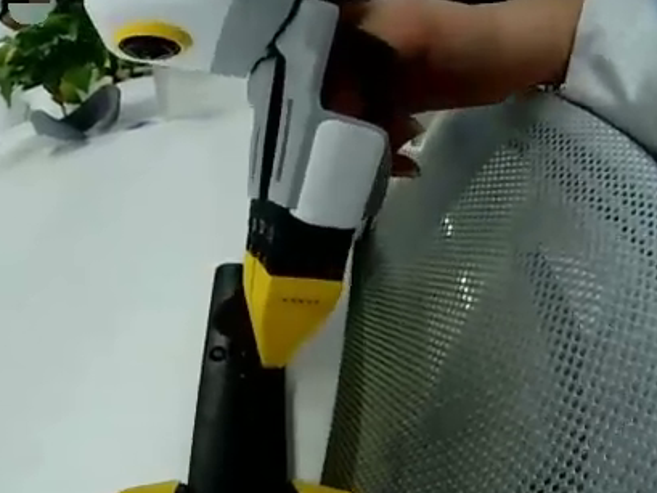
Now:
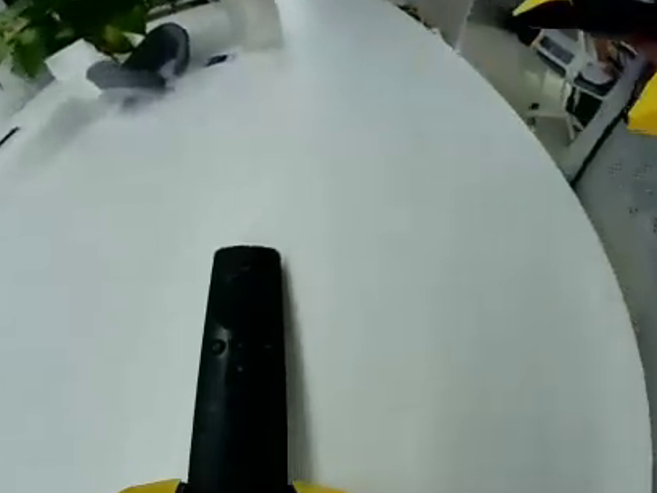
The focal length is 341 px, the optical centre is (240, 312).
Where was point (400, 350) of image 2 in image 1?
[24, 358]
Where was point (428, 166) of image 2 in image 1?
[174, 229]
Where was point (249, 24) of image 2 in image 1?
[171, 101]
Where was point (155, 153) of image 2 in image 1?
[28, 196]
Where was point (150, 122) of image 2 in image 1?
[48, 171]
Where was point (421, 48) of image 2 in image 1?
hidden
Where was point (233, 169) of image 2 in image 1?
[49, 218]
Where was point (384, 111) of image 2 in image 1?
[193, 183]
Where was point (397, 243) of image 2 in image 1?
[85, 285]
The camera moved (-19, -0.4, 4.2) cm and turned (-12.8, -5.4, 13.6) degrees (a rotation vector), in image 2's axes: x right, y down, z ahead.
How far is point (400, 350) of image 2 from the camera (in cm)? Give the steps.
Same point in image 1: (24, 358)
Lens distortion: too large to triangulate
Depth by eye ≈ 15.4 cm
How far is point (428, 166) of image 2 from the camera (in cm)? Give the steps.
Same point in image 1: (174, 229)
Lens distortion: too large to triangulate
Depth by eye ≈ 20.9 cm
